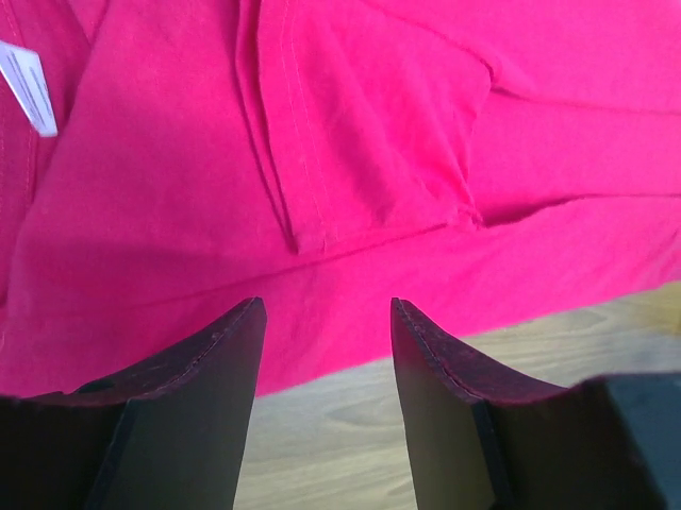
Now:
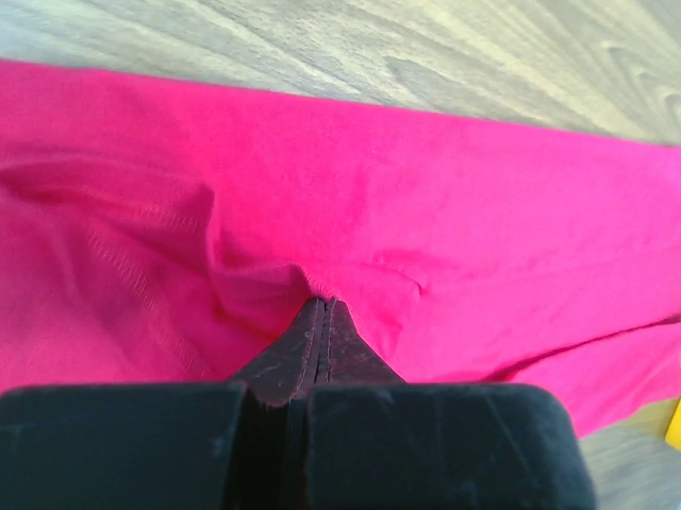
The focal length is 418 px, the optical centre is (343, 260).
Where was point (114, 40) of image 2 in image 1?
out of view
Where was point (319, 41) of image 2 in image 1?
out of view
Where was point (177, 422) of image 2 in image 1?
on the gripper
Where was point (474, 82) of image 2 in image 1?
out of view
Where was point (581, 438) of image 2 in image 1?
[618, 307]
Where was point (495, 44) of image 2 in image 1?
out of view
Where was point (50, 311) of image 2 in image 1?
out of view
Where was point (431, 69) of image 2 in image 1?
out of view
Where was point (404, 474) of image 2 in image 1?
on the gripper
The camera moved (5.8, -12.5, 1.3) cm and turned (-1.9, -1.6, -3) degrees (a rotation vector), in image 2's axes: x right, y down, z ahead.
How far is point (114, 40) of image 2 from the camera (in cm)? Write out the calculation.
Same point in image 1: out of view, so can't triangulate
Depth by eye ≈ 13.6 cm
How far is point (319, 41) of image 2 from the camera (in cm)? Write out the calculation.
Same point in image 1: out of view, so can't triangulate
Depth by eye ≈ 17.0 cm
